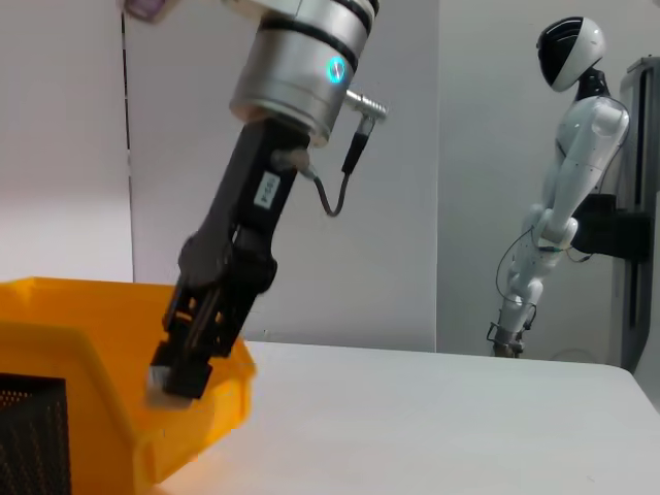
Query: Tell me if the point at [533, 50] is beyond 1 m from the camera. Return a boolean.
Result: True
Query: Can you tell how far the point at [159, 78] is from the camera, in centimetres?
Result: About 79.4 cm
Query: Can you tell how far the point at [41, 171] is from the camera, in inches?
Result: About 25.8 in
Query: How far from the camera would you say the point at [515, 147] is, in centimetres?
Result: About 233.5 cm
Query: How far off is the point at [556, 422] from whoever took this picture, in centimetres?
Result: About 51.7 cm
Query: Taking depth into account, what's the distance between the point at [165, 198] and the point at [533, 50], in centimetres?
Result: About 188.0 cm
